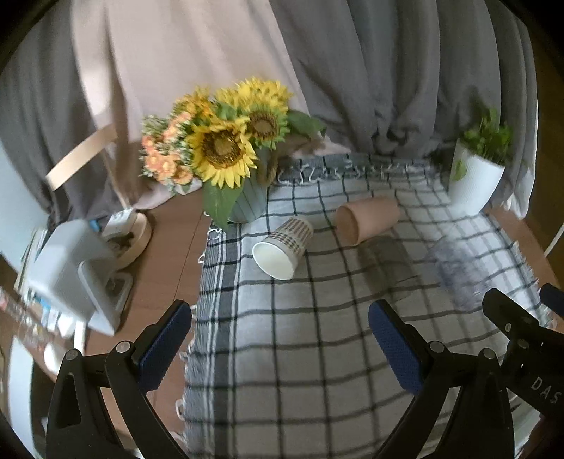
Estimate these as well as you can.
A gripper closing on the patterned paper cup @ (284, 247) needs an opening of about 6.1 centimetres.
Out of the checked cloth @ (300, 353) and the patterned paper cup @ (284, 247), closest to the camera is the checked cloth.
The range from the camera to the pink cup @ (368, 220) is 32.5 centimetres.
